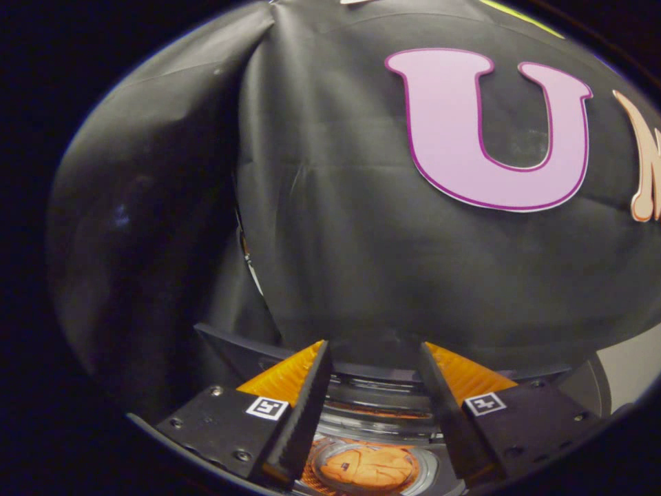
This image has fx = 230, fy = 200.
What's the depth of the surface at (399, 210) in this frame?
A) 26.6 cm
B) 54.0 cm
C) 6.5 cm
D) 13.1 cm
A)
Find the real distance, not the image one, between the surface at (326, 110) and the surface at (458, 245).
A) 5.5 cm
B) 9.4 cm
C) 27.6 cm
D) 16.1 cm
C)
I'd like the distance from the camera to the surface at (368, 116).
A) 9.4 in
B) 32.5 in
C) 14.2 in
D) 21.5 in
A)
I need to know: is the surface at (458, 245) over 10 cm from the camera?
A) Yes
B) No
A)
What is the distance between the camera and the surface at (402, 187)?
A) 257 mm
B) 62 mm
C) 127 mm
A)
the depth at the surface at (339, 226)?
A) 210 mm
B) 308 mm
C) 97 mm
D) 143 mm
B)
